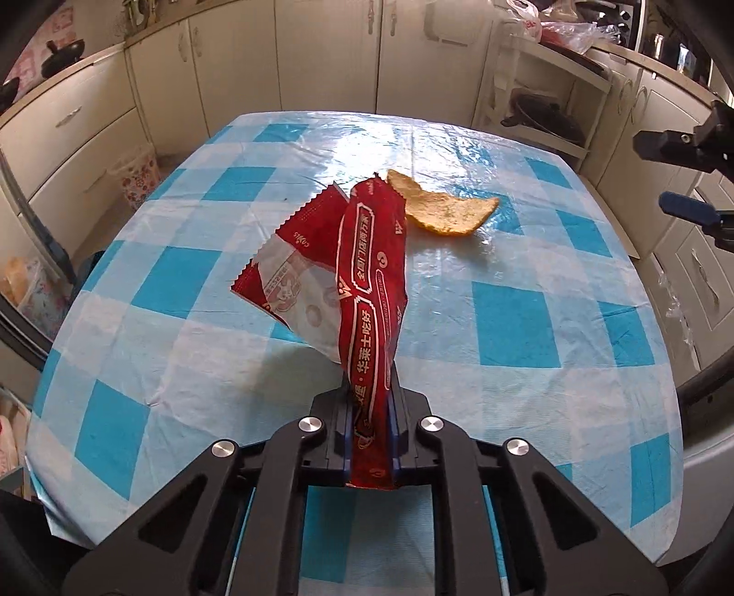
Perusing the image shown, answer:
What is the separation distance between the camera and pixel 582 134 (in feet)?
2.05

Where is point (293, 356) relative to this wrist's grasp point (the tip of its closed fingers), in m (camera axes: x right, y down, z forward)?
(-0.035, -0.006, 0.002)

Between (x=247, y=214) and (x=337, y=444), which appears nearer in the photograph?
(x=337, y=444)

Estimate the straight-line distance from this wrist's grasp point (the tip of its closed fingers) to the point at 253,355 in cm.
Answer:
5.6

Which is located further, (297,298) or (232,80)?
(232,80)

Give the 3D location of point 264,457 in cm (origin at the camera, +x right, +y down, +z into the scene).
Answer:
(-2.6, 4.2, 6.2)

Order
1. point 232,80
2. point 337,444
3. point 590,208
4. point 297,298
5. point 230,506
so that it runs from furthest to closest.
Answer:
1. point 232,80
2. point 590,208
3. point 297,298
4. point 337,444
5. point 230,506

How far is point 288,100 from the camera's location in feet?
2.80

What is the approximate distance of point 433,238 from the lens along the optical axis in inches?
7.29

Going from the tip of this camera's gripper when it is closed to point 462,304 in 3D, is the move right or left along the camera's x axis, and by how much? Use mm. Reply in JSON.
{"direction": "right", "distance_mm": 55}

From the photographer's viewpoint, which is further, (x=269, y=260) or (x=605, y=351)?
(x=605, y=351)

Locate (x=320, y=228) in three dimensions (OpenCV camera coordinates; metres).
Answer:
(-0.018, -0.028, 0.109)

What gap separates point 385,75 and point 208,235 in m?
0.94

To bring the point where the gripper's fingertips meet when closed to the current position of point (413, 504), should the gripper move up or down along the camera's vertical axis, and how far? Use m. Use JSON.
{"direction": "down", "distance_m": 0.051}

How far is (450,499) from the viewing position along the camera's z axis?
4.9 cm

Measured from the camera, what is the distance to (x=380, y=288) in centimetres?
10.7

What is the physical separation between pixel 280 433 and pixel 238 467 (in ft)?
0.05

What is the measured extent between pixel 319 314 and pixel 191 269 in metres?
0.12

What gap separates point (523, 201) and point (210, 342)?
273mm

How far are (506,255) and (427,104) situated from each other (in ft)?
3.08

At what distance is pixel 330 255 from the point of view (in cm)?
10.8

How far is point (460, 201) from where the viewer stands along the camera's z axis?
7.98 inches

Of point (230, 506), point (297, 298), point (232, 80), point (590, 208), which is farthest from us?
point (232, 80)

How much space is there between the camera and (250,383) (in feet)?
0.40

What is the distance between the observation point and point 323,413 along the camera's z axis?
0.285 feet

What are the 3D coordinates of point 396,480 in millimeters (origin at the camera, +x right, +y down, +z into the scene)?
(9, 50, 66)

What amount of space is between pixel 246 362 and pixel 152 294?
90mm
